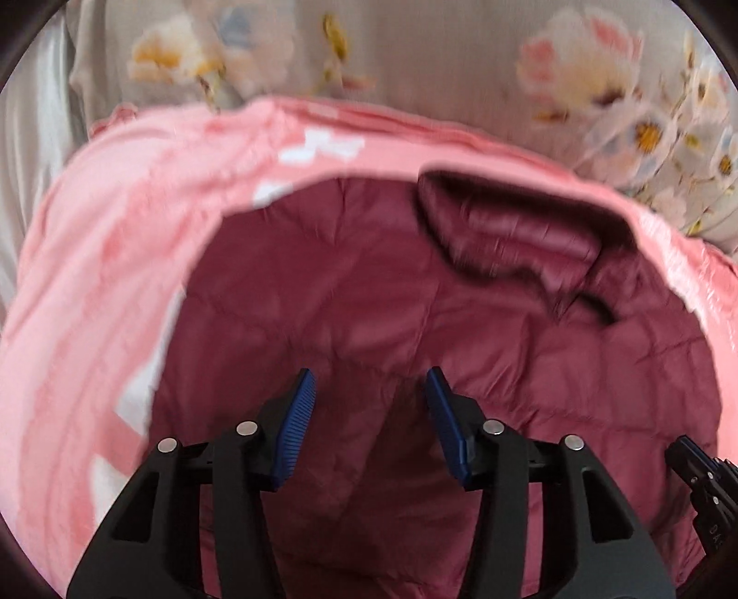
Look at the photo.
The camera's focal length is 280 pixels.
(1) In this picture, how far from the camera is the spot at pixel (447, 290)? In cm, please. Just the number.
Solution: 18.2
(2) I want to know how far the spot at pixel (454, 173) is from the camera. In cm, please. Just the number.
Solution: 21.7
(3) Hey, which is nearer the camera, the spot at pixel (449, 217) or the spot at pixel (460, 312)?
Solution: spot at pixel (460, 312)
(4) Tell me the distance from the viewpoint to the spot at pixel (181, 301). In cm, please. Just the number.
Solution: 15.1
